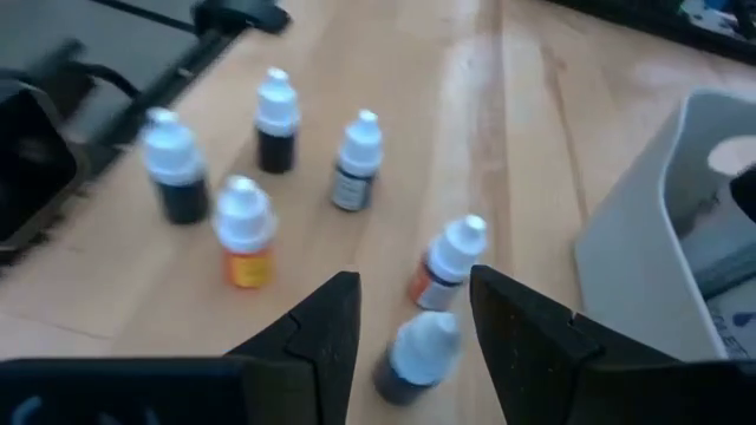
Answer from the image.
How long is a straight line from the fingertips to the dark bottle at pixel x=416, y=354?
About 0.8 in from the dark bottle at pixel x=416, y=354.
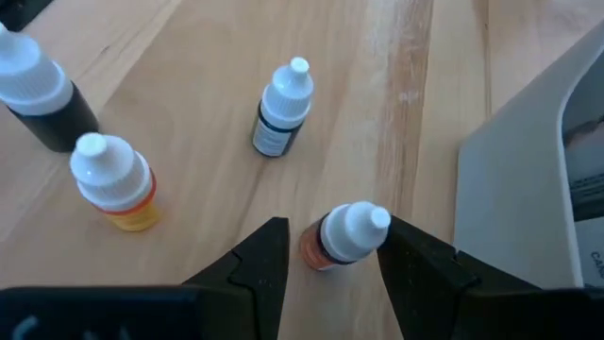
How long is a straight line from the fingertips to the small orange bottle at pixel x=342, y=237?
About 0.8 in from the small orange bottle at pixel x=342, y=237.
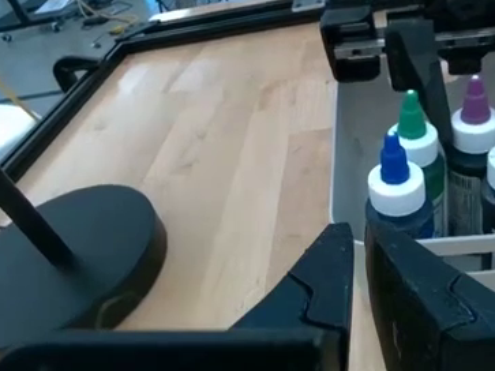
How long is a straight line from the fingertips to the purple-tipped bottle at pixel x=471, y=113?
About 6.0 in from the purple-tipped bottle at pixel x=471, y=113.
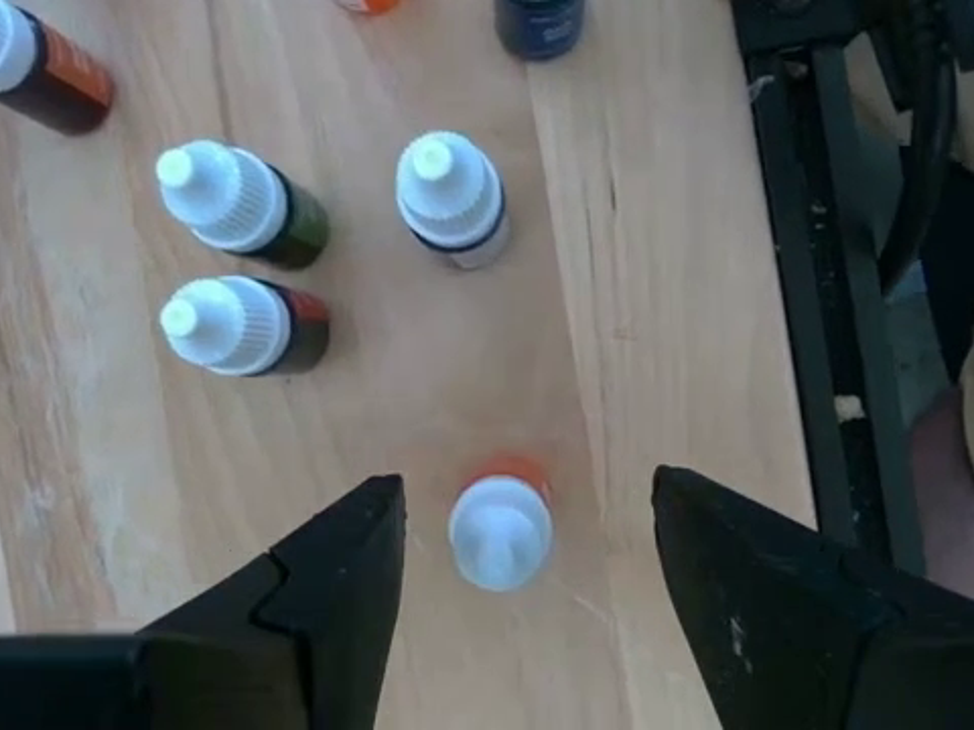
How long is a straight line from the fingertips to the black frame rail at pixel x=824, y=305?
About 3.1 in from the black frame rail at pixel x=824, y=305.
